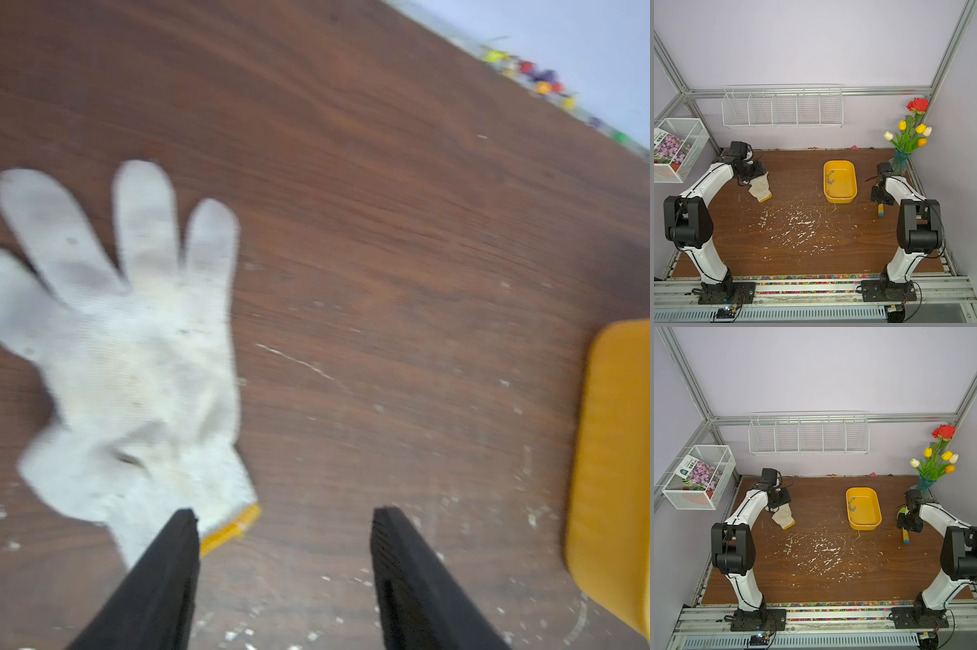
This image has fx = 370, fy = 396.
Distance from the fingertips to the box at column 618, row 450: 33 centimeters.
